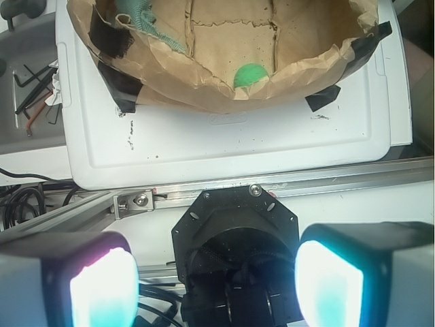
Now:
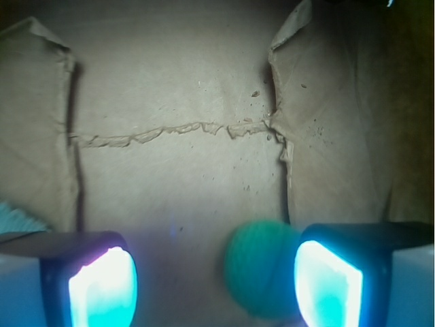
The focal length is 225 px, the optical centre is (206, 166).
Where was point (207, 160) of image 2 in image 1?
[243, 34]
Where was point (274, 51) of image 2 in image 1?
out of view
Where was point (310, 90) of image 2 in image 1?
[291, 7]
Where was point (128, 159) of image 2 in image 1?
[211, 31]
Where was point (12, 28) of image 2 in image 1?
out of view
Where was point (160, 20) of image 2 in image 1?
out of view
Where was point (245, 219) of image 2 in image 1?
[256, 60]
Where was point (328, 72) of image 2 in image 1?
[301, 0]
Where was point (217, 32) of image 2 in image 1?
out of view
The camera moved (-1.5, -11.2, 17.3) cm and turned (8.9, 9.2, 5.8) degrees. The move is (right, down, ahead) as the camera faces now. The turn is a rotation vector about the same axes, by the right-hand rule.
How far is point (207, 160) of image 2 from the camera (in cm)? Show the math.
Match in image 1: (243, 34)
Lens distortion: small
Without the rotation = (243, 34) rotated by (-8.9, -9.2, -5.8) degrees = (194, 77)
Disparity in y = 77 - 160 = -83 px
Pixels from centre = 77 - 166 = -89 px
Depth = (focal length * move down - pixels from centre * move ahead) / disparity = (225 * (-11.2) - (-89) * 17.3) / (-83) = (-2520 - (-1539.7)) / (-83) = -980.3 / (-83) = 11.8 cm
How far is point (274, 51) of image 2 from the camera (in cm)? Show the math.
Match in image 1: out of view, so can't triangulate
Depth: about 10.9 cm
